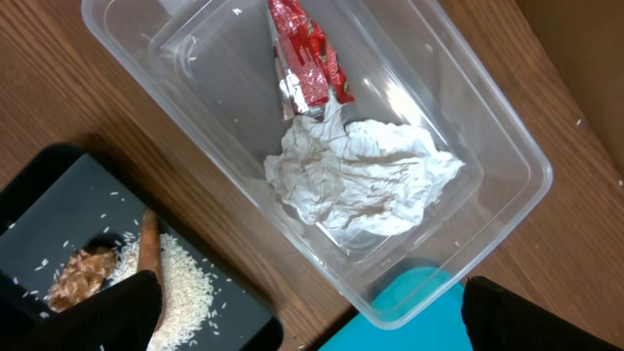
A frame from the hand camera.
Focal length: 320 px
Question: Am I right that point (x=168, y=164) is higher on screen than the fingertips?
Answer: yes

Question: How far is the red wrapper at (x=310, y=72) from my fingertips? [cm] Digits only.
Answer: 21.8

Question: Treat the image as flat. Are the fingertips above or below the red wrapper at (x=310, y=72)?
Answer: below

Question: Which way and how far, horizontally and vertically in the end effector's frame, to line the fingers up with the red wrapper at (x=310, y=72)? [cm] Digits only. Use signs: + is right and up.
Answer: (-0.3, 3.2)

